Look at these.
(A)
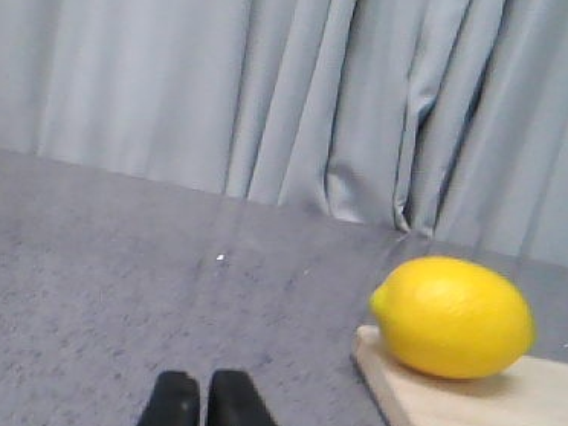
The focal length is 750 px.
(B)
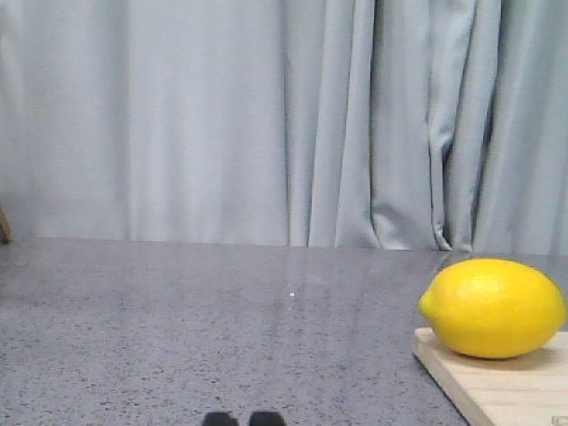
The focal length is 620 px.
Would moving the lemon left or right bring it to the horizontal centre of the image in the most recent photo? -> left
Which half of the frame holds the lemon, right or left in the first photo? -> right
